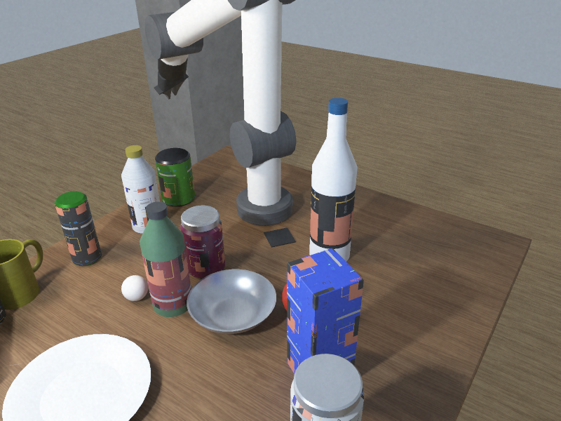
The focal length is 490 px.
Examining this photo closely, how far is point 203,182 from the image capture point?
3.813ft

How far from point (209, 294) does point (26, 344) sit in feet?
0.93

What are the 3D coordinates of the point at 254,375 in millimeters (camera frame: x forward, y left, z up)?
(700, 36, -235)

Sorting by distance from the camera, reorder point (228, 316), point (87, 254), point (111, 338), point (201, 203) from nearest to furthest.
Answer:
point (111, 338) < point (228, 316) < point (87, 254) < point (201, 203)

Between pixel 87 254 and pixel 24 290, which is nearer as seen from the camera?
pixel 24 290

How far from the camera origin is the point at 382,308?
81.0 centimetres

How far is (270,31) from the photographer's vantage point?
818 mm

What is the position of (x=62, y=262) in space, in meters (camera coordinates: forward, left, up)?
(0.918, 0.406, -0.096)

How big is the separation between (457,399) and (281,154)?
52.4 centimetres

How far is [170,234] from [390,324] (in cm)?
37.1

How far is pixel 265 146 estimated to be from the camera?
922 millimetres

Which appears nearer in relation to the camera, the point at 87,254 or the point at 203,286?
the point at 203,286

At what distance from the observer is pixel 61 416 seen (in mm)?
644

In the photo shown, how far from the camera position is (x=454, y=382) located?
0.69 meters

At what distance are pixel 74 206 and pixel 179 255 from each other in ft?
0.75

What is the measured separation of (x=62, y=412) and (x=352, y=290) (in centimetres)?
41.6

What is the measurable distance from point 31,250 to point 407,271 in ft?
6.78

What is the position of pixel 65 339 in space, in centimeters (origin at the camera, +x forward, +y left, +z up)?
(75.9, 33.1, -19.9)

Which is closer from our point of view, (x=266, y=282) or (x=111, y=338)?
(x=111, y=338)

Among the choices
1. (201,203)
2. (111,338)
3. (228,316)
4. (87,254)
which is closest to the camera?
(111,338)

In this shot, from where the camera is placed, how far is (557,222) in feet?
8.30

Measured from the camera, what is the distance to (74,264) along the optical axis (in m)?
0.91

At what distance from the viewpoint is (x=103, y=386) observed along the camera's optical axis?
682mm
